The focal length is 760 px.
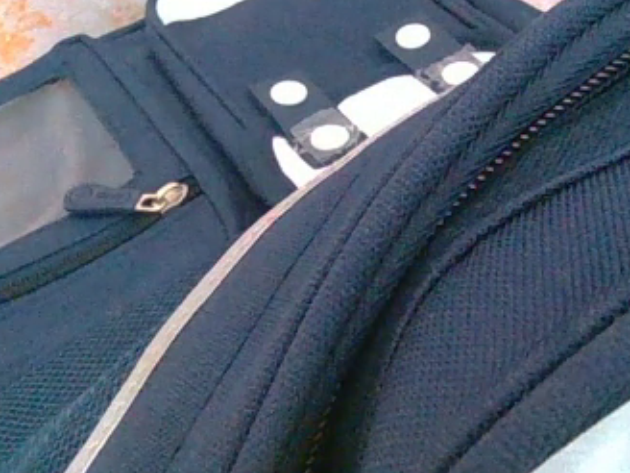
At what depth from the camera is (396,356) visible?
0.080 metres

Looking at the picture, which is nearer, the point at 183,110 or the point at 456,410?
the point at 456,410

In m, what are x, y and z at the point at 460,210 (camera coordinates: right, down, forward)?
(0.016, -0.003, 0.081)

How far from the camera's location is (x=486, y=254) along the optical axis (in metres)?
0.078

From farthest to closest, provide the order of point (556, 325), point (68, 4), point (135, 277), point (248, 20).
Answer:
1. point (68, 4)
2. point (248, 20)
3. point (135, 277)
4. point (556, 325)

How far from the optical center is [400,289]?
0.274 feet

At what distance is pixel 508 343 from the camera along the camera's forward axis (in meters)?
0.070

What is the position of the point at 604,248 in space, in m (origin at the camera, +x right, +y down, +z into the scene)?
(0.028, 0.001, 0.070)

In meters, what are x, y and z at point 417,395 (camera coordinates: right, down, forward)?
(0.010, 0.016, 0.074)

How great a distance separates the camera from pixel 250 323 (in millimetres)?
103

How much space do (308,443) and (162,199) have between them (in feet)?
0.748

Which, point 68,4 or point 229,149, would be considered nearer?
point 229,149

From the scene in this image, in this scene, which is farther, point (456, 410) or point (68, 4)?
point (68, 4)

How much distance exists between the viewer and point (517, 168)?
0.080m

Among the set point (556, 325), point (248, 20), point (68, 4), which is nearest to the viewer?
point (556, 325)

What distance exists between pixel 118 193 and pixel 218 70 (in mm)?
71

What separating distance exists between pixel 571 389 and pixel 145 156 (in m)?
0.275

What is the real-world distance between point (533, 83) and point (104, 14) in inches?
16.18

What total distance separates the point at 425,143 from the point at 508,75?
0.037 feet

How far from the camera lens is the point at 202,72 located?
330 mm

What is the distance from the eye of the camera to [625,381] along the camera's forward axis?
6.2 cm

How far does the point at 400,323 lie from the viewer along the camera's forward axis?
0.081 meters

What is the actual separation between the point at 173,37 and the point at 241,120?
0.063 meters
